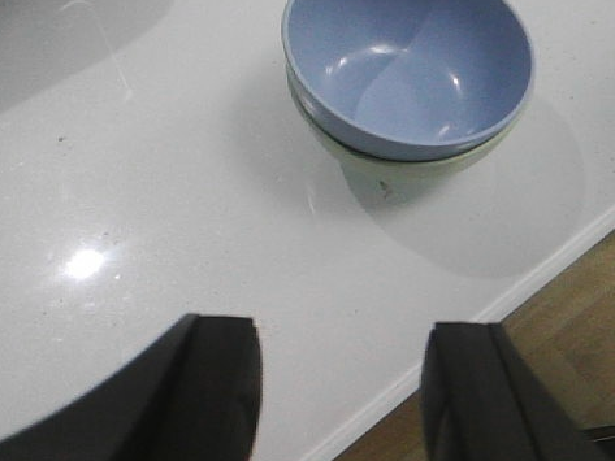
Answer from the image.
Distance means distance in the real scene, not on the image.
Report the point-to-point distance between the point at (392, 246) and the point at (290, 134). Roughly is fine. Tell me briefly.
approx 10 centimeters
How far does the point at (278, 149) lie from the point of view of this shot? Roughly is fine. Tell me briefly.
Somewhere near 40 centimeters.
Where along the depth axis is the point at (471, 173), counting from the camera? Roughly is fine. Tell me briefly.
The point at (471, 173) sits about 38 centimeters away.
